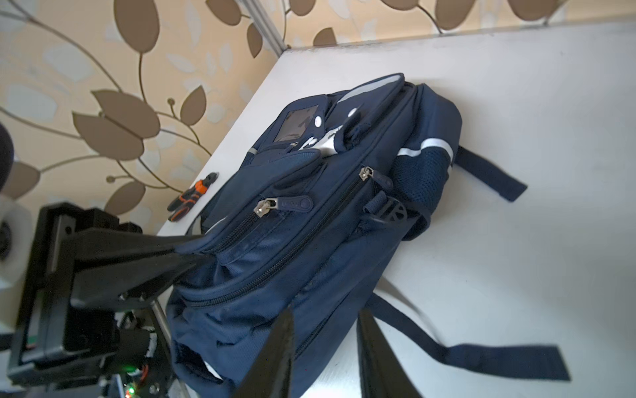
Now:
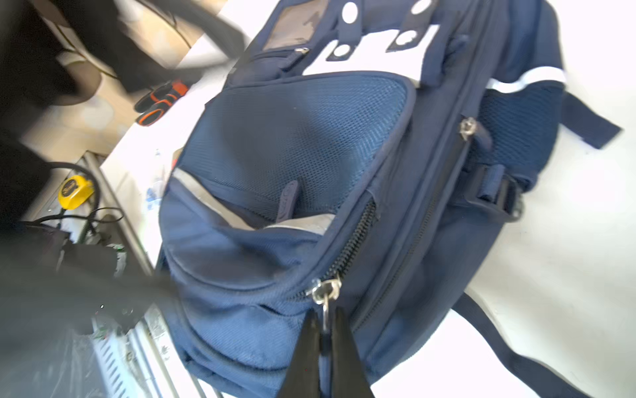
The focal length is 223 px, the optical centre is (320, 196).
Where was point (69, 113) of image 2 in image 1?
[121, 223]
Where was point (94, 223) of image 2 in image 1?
[133, 310]
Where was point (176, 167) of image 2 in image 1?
hidden
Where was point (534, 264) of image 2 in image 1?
[475, 295]
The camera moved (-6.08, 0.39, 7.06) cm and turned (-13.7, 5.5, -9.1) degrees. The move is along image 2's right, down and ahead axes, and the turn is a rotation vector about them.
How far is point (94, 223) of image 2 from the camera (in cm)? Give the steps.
Match in image 1: (133, 310)
Lens distortion: small, but non-square pixels can throw off triangulation
Estimated depth ≈ 41.7 cm
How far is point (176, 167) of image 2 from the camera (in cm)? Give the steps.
Match in image 1: hidden, so can't triangulate
Estimated depth ≈ 20.6 cm
